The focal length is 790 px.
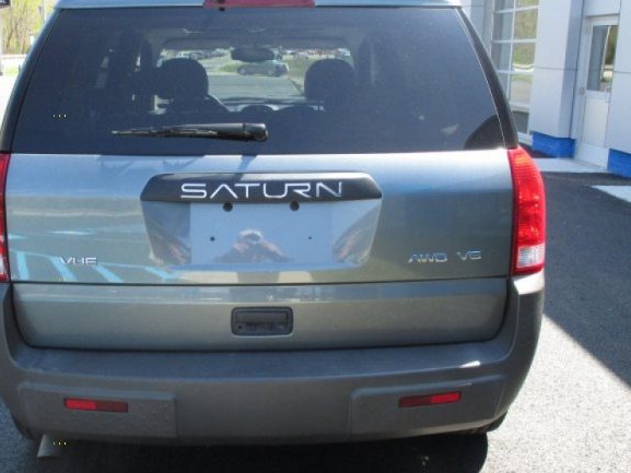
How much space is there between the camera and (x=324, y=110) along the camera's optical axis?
2675 mm

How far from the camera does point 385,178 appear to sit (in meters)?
2.56

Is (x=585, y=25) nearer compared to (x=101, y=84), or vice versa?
(x=101, y=84)

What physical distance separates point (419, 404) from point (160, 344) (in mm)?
867

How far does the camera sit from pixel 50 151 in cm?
254

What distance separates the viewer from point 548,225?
26.7 feet

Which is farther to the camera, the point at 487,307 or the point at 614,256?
the point at 614,256

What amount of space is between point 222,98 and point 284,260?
128 centimetres

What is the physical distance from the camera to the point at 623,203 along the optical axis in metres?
9.34

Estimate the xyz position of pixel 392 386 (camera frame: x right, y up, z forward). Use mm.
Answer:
(243, -478, 2552)

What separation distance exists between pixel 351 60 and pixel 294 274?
3.48 ft

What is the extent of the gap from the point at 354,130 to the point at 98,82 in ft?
2.93

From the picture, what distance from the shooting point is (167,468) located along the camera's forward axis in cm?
331

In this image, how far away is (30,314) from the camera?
2.57 metres

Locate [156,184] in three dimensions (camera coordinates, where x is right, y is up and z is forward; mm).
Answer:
(-500, 166, 2470)

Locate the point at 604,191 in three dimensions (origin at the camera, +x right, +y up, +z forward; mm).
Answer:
(3630, 567, 10175)

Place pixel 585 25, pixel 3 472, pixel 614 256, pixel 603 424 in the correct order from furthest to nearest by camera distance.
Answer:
pixel 585 25 → pixel 614 256 → pixel 603 424 → pixel 3 472

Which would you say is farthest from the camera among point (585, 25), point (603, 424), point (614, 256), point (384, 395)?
point (585, 25)

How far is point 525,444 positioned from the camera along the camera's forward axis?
3.62m

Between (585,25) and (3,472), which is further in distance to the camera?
(585,25)

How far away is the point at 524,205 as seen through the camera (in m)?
2.70

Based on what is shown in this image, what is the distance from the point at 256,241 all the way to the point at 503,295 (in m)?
0.86

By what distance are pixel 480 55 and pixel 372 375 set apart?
120 cm
